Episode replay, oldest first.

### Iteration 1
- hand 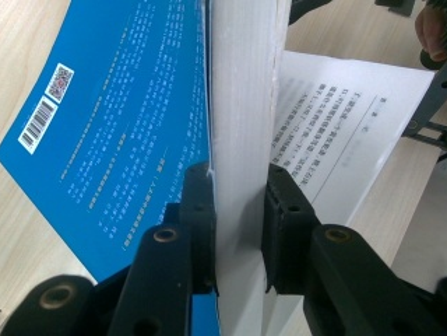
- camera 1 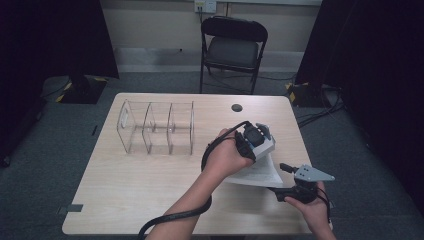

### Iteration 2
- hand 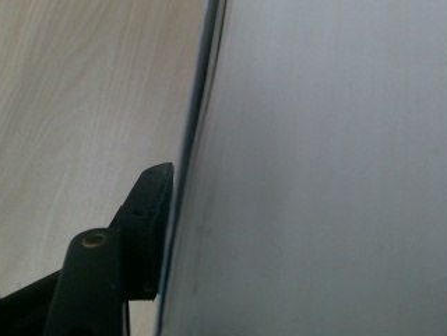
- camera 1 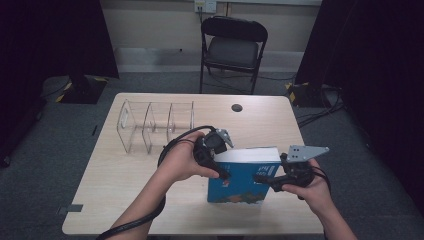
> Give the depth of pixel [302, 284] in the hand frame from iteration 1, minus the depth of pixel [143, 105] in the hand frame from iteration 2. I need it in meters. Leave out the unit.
-0.207
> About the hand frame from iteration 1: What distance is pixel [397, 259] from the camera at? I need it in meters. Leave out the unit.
0.348
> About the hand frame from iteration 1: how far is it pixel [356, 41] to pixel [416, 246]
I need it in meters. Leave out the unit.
0.232
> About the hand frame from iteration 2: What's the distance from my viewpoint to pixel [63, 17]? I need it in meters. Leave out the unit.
0.292
